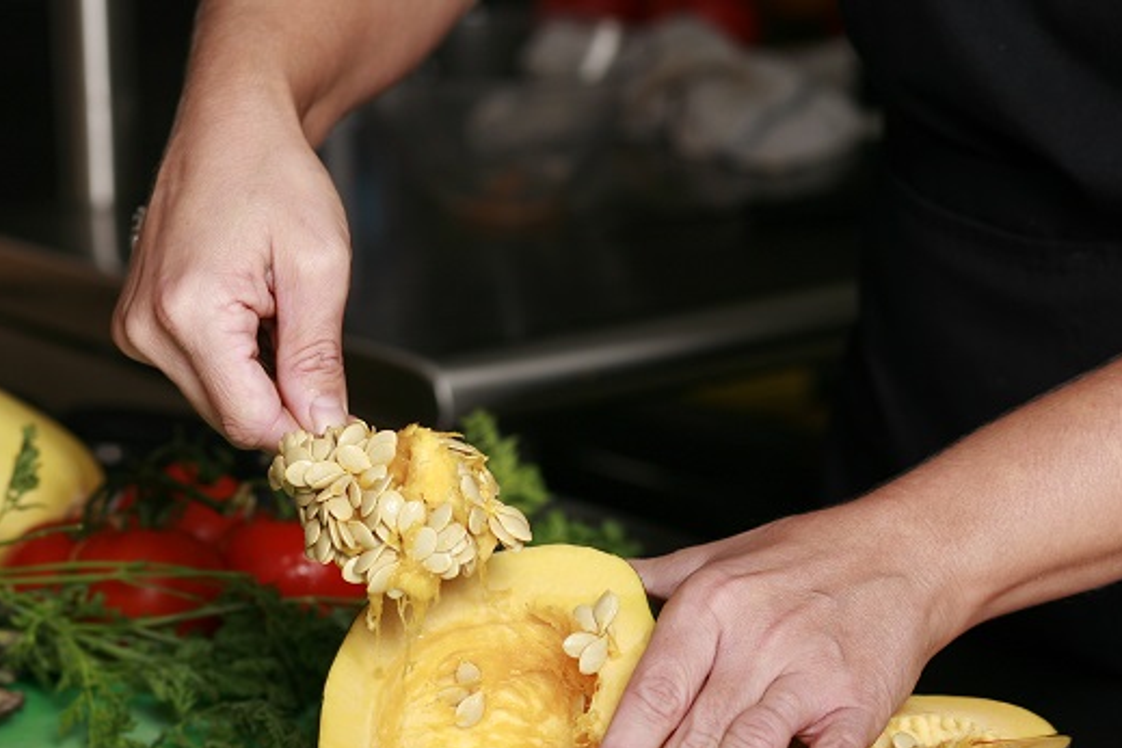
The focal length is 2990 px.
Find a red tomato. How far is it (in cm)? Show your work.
Position in the image: (154, 589)
Opposite edges: (78, 543), (217, 595)
Size in the image = √((217 - 78)² + (595 - 543)²) = 148 px
True size ≈ 6.6 cm
Distance = focal length × true size / size in the image = 2990 × 6.6 / 148 = 133.3 cm
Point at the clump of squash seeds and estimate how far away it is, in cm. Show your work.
Position in the image: (396, 509)
Opposite edges: (271, 468), (526, 543)
Size in the image = √((526 - 271)² + (543 - 468)²) = 266 px
True size ≈ 9.8 cm
Distance = focal length × true size / size in the image = 2990 × 9.8 / 266 = 110.2 cm
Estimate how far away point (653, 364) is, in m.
1.752
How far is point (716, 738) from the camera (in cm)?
104.6
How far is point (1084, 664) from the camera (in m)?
1.349
